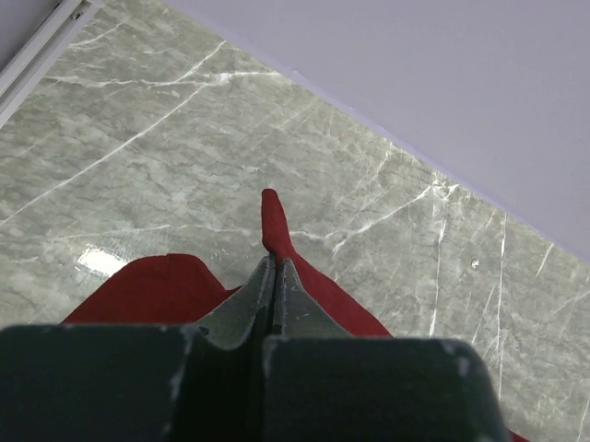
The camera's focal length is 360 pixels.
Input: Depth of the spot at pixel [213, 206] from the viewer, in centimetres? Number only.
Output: 35.0
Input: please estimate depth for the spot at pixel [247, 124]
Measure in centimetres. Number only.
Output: 38.0
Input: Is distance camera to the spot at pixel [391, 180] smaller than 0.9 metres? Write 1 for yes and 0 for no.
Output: 1
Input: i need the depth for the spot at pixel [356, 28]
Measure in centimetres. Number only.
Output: 32.3
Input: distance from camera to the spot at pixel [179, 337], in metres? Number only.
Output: 0.035
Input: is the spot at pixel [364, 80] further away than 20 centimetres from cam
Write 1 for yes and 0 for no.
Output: 1
